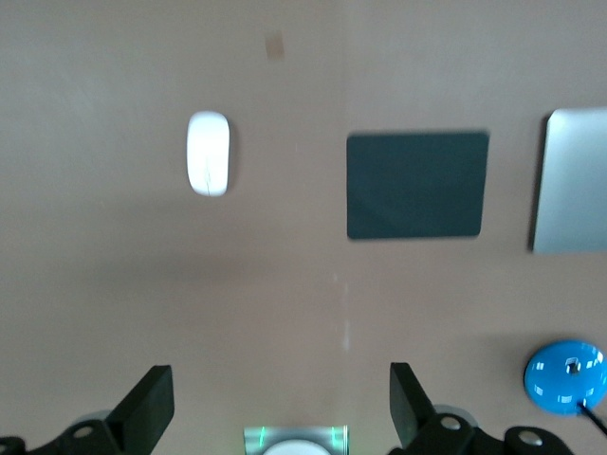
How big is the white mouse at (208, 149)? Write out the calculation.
Physical size ≈ 12.0 cm
Opposite edges: (208, 111), (208, 195)
Apparent size = 195 − 111 = 84 px
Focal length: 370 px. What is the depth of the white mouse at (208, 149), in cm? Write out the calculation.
Distance from the camera = focal length × physical size ÷ apparent size = 370 × 12.0 ÷ 84 = 52.9 cm
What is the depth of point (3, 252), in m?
0.580
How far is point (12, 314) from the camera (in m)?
0.613
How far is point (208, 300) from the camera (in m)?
0.605
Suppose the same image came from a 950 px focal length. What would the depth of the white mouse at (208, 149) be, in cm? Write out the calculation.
Distance from the camera = focal length × physical size ÷ apparent size = 950 × 12.0 ÷ 84 = 135.7 cm
